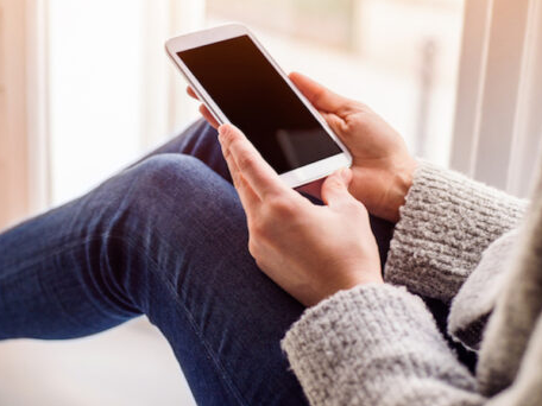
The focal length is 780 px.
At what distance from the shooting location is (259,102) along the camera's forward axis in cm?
72

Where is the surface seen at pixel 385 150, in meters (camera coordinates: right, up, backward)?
(0.11, 0.05, -0.73)

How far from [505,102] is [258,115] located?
31 cm

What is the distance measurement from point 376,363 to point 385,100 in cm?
62

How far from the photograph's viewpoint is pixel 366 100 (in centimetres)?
103

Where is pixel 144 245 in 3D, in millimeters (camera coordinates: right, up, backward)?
(-107, -36, -652)

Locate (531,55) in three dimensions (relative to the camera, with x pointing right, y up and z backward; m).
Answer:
(0.28, 0.16, -0.85)

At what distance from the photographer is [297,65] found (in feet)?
3.46

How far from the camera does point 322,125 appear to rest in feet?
2.41

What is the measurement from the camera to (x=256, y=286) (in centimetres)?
58

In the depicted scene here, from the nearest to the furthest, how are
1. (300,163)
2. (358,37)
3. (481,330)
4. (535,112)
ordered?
1. (481,330)
2. (300,163)
3. (535,112)
4. (358,37)

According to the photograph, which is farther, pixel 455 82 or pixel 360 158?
pixel 455 82

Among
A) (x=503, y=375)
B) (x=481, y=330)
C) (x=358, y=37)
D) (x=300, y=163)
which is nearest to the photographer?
(x=503, y=375)

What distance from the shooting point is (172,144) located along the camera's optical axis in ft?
2.70

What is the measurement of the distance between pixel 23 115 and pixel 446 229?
727mm

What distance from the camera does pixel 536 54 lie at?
0.84 meters

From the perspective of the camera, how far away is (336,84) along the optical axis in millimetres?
1039

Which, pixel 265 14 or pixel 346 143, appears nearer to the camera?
pixel 346 143

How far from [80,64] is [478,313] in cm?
83

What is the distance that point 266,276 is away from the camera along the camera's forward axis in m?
0.59

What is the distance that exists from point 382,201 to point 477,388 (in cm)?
30

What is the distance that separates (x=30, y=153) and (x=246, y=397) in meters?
0.71

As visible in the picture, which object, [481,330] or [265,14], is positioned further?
[265,14]
